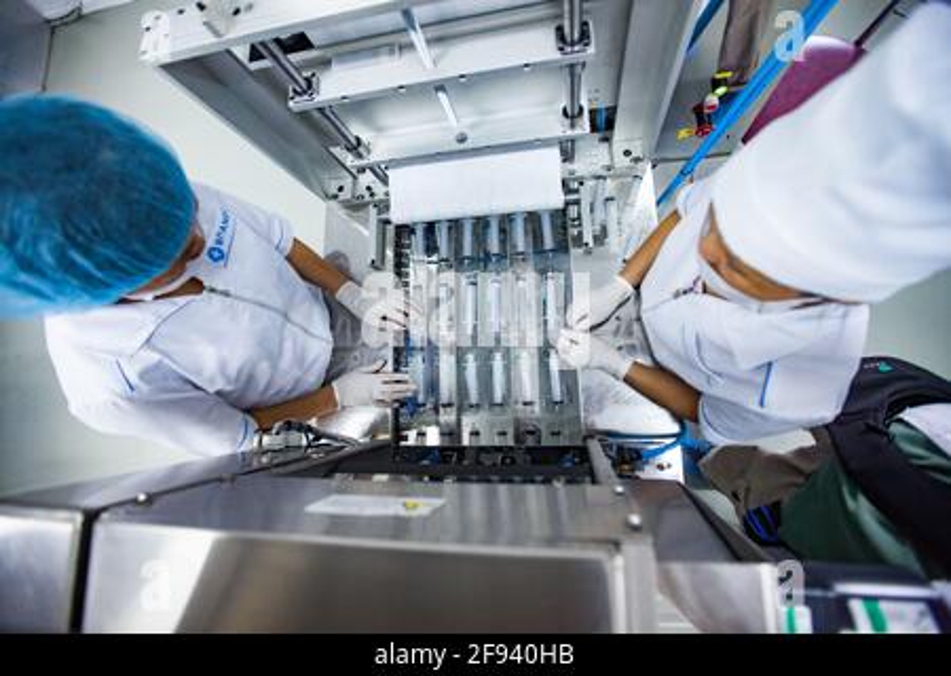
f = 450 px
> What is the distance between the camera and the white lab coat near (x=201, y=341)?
27.7 in.
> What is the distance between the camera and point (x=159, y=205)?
22.1 in.
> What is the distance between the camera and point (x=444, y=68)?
27.3 in.
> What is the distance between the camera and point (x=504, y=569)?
14.0 in.
